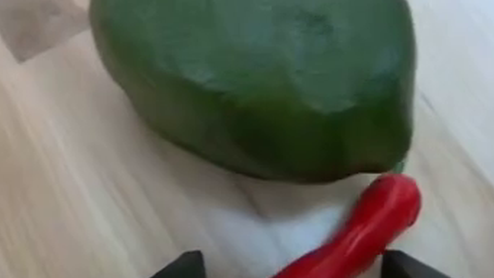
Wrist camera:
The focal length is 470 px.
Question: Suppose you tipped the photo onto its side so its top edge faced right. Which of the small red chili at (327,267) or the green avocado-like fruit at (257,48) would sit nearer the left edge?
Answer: The small red chili

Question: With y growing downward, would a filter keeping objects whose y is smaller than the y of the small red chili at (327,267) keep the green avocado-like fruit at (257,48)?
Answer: Yes

